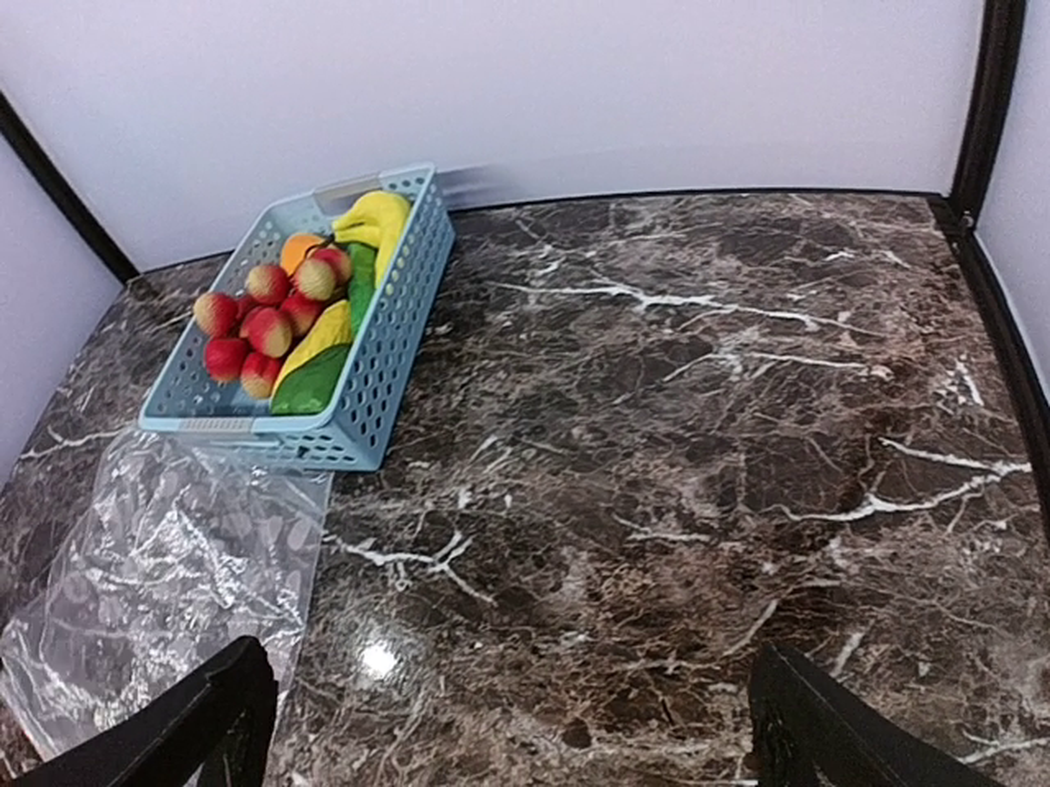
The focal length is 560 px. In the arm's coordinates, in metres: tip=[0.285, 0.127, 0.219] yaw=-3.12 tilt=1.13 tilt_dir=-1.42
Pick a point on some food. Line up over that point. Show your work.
Food: pixel (217, 310)
Spot straight below the gripper: (618, 735)
Offset right in the image: about -0.285 m
Offset up in the image: about 0.299 m
Image right, in the arm's axes = (cos(yaw), sin(yaw)) = (cos(-3.12), sin(-3.12)) = (-1.000, -0.022)
Image up, in the arm's axes = (-sin(yaw), cos(yaw)) = (0.022, -1.000)
Move = offset right * image right + offset up * image up = -0.285 * (-1.000, -0.022) + 0.299 * (0.022, -1.000) = (0.292, -0.293) m
Target = tip + move = (0.285, 0.127) + (0.292, -0.293) = (0.577, -0.166) m
Length of the move = sqrt(0.292^2 + (-0.293)^2) = 0.414 m
Lined up before the move (within 0.02 m)? 0.414 >= 0.02, so no
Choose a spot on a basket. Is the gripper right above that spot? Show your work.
Basket: pixel (348, 435)
Spot straight below the gripper: (618, 735)
Offset right in the image: about -0.153 m
Offset up in the image: about 0.182 m
Image right, in the arm's axes = (cos(yaw), sin(yaw)) = (cos(-3.12), sin(-3.12)) = (-1.000, -0.022)
Image up, in the arm's axes = (-sin(yaw), cos(yaw)) = (0.022, -1.000)
Move = offset right * image right + offset up * image up = -0.153 * (-1.000, -0.022) + 0.182 * (0.022, -1.000) = (0.157, -0.179) m
Target = tip + move = (0.285, 0.127) + (0.157, -0.179) = (0.442, -0.052) m
Length of the move = sqrt(0.157^2 + (-0.179)^2) = 0.238 m
Lined up (within 0.02 m)? 0.238 >= 0.02, so no
